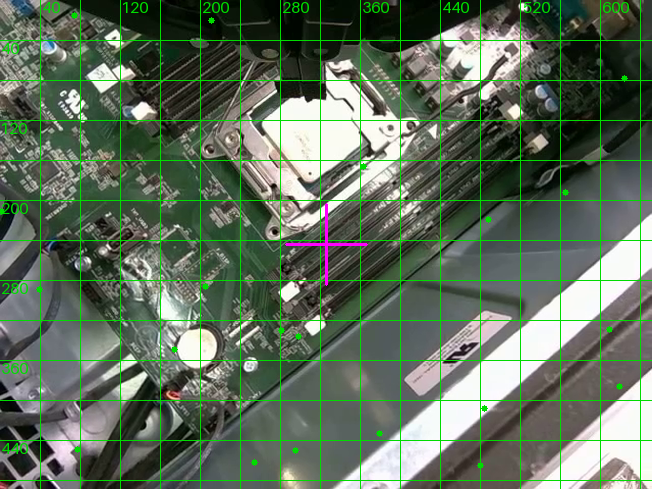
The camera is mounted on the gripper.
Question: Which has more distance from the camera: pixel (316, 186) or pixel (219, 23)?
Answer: Pixel (316, 186)

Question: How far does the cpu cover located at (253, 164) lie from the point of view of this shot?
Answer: 20.8 cm

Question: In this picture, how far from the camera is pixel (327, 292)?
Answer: 20.9 cm

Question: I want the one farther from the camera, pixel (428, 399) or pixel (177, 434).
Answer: Pixel (177, 434)

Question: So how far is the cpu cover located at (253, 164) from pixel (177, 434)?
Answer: 15.1 cm

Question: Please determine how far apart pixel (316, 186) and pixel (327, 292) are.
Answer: 5.5 cm

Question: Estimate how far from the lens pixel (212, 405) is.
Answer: 20.3 cm

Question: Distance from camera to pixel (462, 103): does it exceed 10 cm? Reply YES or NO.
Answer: YES

